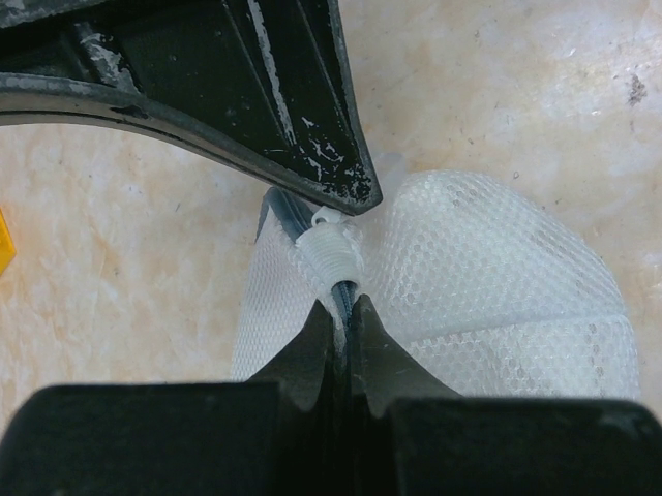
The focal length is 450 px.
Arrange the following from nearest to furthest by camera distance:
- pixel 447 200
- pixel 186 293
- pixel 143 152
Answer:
pixel 447 200 → pixel 186 293 → pixel 143 152

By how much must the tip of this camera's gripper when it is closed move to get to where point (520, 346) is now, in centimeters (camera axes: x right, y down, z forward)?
(6.4, 1.7, 1.2)

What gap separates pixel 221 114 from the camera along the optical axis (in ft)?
0.401

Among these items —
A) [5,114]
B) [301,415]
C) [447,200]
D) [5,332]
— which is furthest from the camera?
[5,332]

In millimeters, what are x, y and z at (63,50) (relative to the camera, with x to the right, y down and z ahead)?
(-60, -44, 101)

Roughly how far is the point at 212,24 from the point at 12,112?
2.07 inches

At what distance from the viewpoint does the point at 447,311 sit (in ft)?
0.557

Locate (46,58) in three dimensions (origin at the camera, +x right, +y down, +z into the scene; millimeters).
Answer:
(-64, -43, 102)

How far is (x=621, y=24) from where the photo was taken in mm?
190

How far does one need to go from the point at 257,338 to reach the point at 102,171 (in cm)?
25.7

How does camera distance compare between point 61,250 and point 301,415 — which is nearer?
point 301,415

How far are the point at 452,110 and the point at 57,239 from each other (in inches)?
14.14

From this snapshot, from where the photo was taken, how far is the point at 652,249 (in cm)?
18.3

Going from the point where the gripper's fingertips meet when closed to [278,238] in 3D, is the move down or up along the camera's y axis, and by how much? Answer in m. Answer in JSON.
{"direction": "up", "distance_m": 0.023}

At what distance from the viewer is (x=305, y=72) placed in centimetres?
13.1

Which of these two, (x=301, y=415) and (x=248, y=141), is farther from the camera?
(x=248, y=141)

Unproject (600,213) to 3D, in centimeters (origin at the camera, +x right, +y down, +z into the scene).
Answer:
(12.0, -1.5, 19.3)

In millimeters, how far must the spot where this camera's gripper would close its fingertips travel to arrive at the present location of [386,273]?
37

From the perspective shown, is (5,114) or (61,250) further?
(61,250)

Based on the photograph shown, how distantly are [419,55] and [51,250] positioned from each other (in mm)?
361

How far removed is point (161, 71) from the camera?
0.114 metres

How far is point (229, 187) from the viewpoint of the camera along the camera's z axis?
303 mm

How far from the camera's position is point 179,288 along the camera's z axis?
32.5 cm

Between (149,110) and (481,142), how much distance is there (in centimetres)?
16.4

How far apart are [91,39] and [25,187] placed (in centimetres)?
40.9

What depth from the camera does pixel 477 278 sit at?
0.171 metres

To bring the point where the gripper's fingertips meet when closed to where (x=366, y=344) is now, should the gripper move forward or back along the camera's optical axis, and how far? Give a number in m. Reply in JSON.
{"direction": "back", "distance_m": 0.050}
